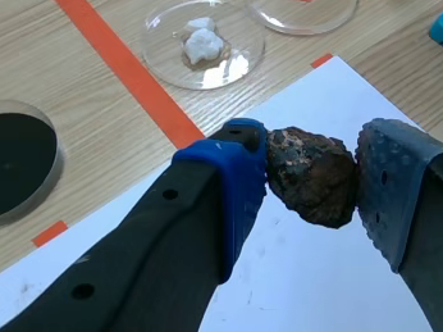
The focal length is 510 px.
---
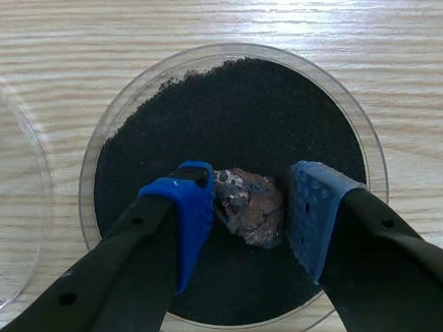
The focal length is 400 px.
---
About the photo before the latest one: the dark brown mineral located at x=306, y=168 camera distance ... 13.8 centimetres
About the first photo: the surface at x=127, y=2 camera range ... 40.9 centimetres
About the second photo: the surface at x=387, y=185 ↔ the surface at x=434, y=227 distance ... 2.2 centimetres
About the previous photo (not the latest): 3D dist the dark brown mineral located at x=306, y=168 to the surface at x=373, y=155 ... 1.8 centimetres
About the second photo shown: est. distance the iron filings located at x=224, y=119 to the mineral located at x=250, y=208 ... 3.3 centimetres
